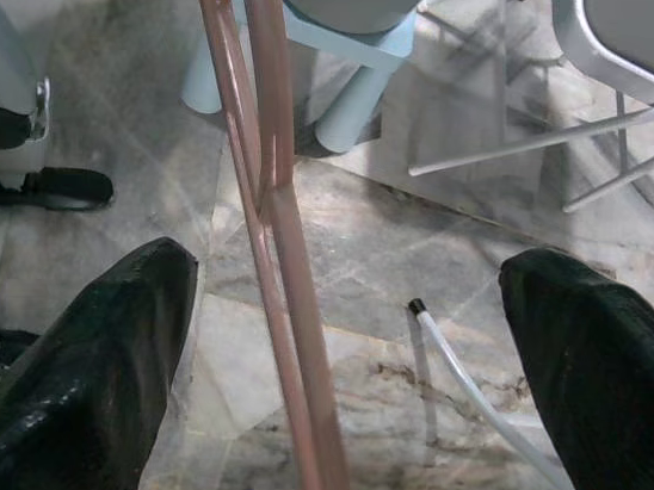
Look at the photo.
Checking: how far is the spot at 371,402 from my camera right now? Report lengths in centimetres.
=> About 91.4 centimetres
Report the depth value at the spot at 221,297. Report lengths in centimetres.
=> About 85.9 centimetres
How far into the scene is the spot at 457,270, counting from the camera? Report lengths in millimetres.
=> About 1037 millimetres
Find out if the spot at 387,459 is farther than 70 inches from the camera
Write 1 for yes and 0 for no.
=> 0
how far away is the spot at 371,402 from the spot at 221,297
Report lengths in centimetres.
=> About 34.2 centimetres
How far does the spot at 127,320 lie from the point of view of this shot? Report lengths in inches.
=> About 2.8 inches
